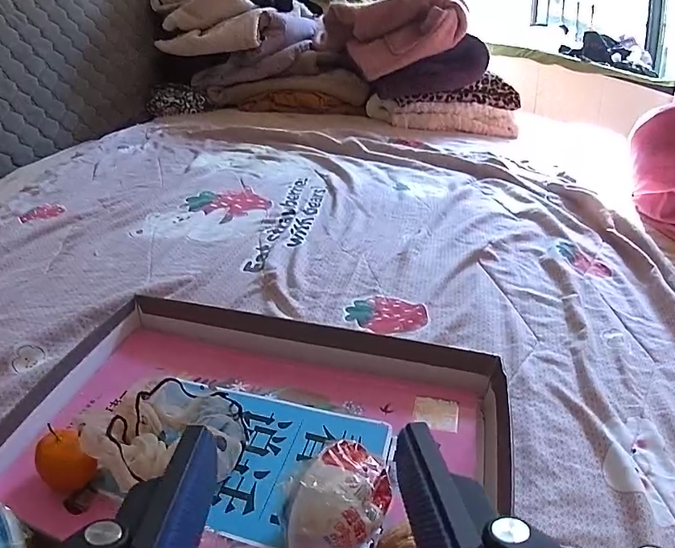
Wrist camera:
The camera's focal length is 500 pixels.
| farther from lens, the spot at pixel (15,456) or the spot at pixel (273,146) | The spot at pixel (273,146) |
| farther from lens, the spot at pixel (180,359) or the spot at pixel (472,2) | The spot at pixel (472,2) |
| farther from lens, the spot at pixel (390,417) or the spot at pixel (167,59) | The spot at pixel (167,59) |
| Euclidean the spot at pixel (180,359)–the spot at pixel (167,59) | 120.3 centimetres |
